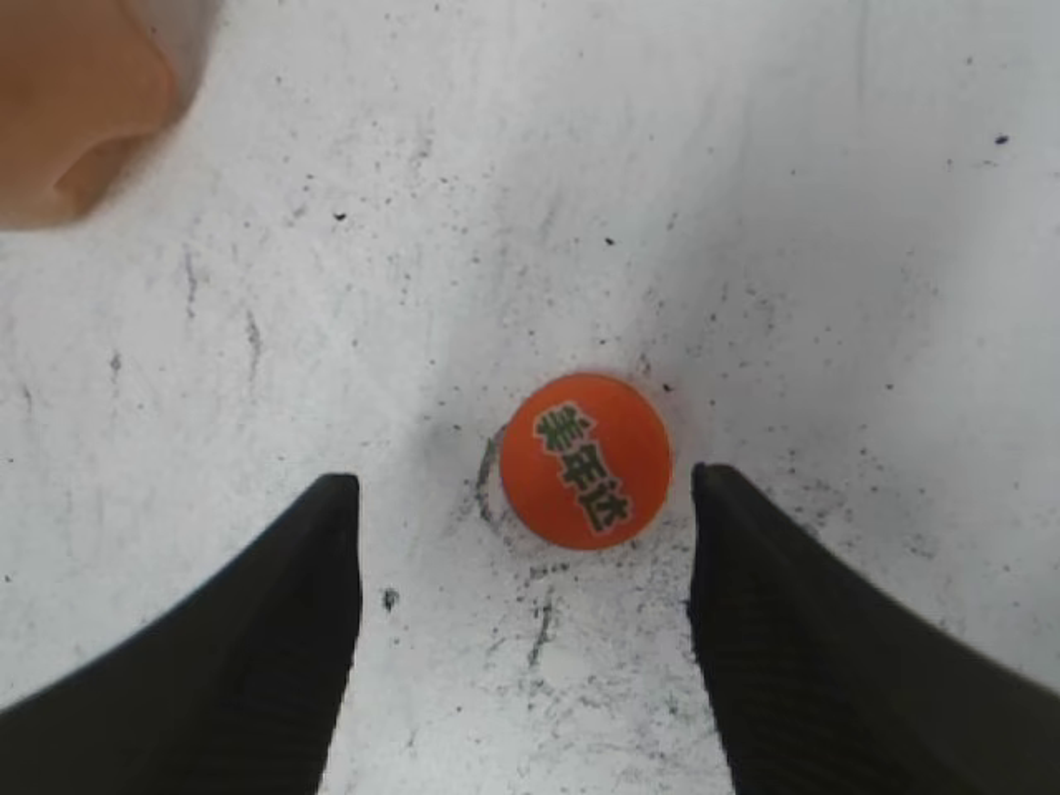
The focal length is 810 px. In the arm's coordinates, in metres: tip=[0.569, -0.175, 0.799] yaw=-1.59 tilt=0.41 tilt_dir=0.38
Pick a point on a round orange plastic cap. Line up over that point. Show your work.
Round orange plastic cap: at (587, 464)
Spot straight below the gripper: (538, 515)
Error right in the image ~ 0.009 m
Error up in the image ~ 0.009 m
Image right, in the arm's axes = (cos(yaw), sin(yaw)) = (cos(-1.59), sin(-1.59)) = (-0.019, -1.000)
Image up, in the arm's axes = (-sin(yaw), cos(yaw)) = (1.000, -0.019)
Move = error right * image right + error up * image up = 0.009 * (-0.019, -1.000) + 0.009 * (1.000, -0.019) = (0.009, -0.009) m
New position = tip + move = (0.569, -0.175) + (0.009, -0.009) = (0.578, -0.184) m
Distance to move = sqrt(0.009**2 + (-0.009)**2) = 0.013 m
Lined up before moving (within 0.02 m)? 0.013 < 0.02, so yes
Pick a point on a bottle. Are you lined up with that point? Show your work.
Bottle: at (86, 81)
Spot straight below the gripper: (538, 515)
Error right in the image ~ -0.066 m
Error up in the image ~ 0.069 m
Image right, in the arm's axes = (cos(yaw), sin(yaw)) = (cos(-1.59), sin(-1.59)) = (-0.019, -1.000)
Image up, in the arm's axes = (-sin(yaw), cos(yaw)) = (1.000, -0.019)
Move = error right * image right + error up * image up = -0.066 * (-0.019, -1.000) + 0.069 * (1.000, -0.019) = (0.070, 0.065) m
New position = tip + move = (0.569, -0.175) + (0.070, 0.065) = (0.639, -0.110) m
Distance to move = sqrt(0.070**2 + 0.065**2) = 0.096 m
Lined up (within 0.02 m)? 0.096 >= 0.02, so no
